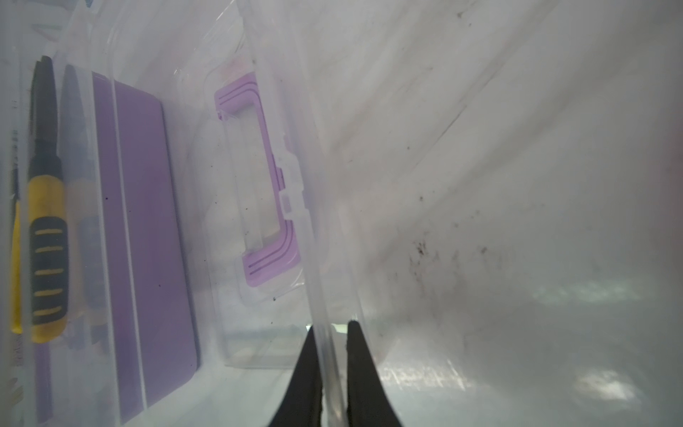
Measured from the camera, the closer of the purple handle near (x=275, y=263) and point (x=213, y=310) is the purple handle near (x=275, y=263).
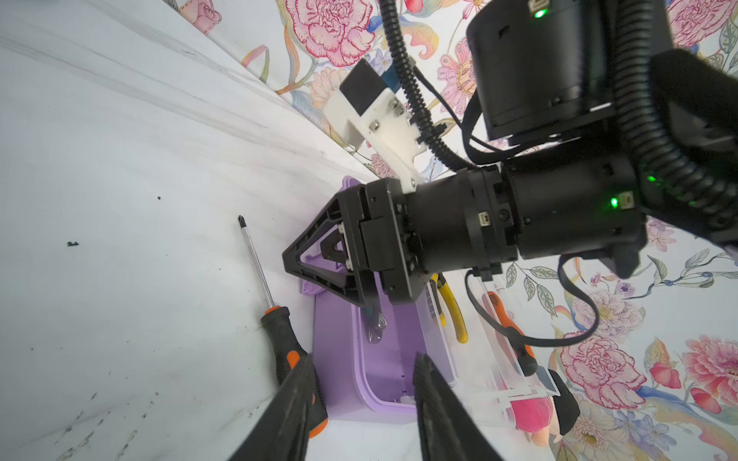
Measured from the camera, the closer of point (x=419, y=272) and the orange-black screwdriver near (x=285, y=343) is point (x=419, y=272).
